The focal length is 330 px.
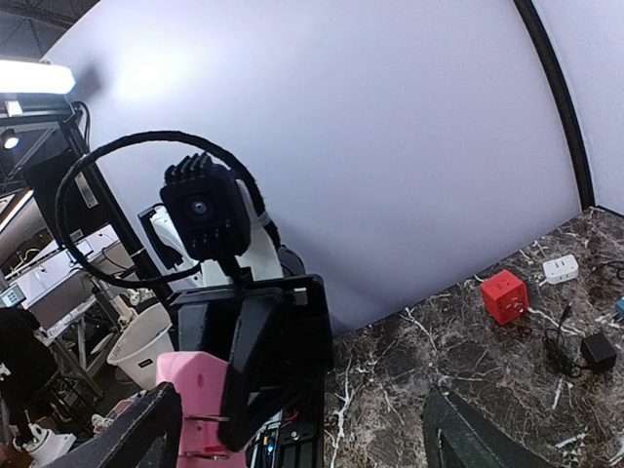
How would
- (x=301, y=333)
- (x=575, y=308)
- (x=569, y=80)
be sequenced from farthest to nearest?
(x=569, y=80), (x=575, y=308), (x=301, y=333)

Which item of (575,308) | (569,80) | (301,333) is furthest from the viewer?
(569,80)

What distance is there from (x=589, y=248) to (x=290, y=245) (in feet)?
2.002

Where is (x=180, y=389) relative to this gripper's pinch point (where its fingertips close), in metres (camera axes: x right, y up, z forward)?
(-0.043, -0.002, 0.009)

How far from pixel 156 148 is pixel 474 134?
0.656m

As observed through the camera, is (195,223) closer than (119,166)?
Yes

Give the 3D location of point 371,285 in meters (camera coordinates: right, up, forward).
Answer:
(0.147, -0.107, 0.698)

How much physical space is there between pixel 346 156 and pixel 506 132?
13.85 inches

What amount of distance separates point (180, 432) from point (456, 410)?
0.085 meters

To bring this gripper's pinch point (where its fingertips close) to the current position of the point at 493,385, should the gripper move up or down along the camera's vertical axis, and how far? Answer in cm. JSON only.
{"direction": "down", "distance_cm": 15.9}

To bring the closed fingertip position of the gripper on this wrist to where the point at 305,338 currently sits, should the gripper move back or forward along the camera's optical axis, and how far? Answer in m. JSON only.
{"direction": "forward", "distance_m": 0.099}

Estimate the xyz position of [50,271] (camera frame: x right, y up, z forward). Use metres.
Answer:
(-2.868, -0.413, 3.037)

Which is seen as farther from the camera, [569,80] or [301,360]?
[569,80]

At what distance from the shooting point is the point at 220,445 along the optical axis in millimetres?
111

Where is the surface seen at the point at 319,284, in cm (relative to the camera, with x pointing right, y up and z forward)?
(0.9, -2.8, 19.3)

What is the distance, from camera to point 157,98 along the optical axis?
602 mm

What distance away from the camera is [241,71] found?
58.2 cm

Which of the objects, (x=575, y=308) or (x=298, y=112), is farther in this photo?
(x=298, y=112)

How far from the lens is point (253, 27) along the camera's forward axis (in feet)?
1.819

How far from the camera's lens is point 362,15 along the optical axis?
538mm

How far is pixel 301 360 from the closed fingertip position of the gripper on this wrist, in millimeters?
103

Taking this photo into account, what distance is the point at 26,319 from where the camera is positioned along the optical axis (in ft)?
6.713

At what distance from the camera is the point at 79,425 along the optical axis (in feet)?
6.898

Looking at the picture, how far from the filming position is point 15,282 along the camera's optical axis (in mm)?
2464

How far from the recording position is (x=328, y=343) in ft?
0.632

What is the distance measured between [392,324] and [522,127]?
0.505 meters

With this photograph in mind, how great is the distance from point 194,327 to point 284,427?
1.436 ft
